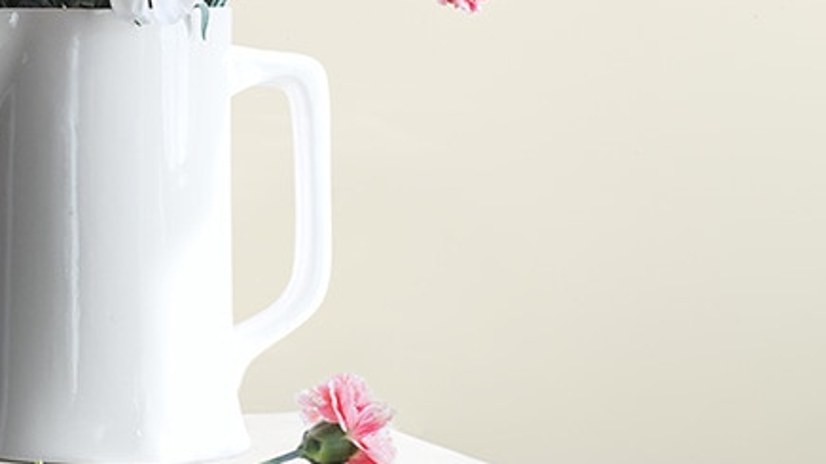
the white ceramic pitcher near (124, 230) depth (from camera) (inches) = 55.8
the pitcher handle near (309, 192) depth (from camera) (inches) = 60.4
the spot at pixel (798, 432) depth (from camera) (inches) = 70.7
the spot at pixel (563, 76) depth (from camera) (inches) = 69.4
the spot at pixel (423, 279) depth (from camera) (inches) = 68.6
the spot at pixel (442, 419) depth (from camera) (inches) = 68.8
